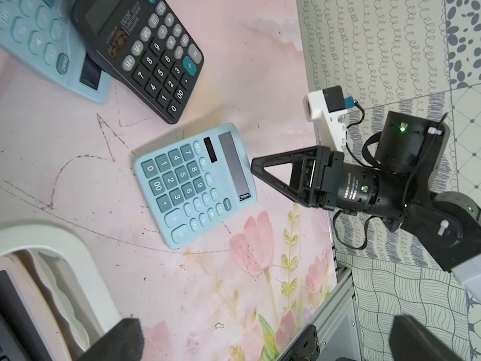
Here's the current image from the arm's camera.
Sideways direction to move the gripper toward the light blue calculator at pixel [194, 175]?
left
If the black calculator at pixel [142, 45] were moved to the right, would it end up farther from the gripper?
no
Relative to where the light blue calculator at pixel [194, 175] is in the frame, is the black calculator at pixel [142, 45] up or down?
up
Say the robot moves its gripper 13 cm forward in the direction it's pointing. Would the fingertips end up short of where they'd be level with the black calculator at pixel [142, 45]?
yes
